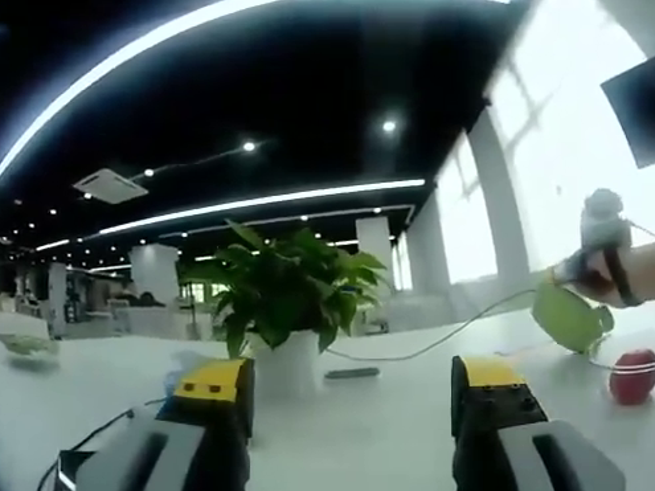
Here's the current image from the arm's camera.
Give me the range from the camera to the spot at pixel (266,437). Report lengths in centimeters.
29.6
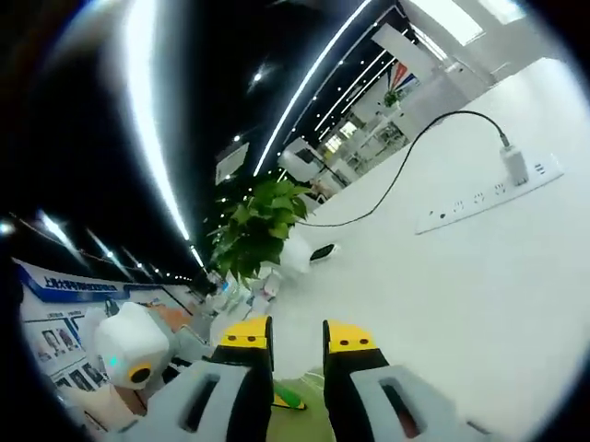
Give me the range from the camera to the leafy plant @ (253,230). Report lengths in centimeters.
52.4
